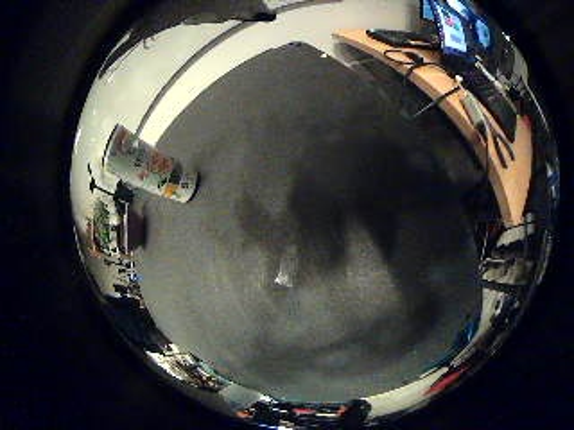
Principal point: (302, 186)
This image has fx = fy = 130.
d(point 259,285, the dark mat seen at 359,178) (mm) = 149
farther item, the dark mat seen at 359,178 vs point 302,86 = point 302,86
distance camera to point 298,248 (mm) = 117
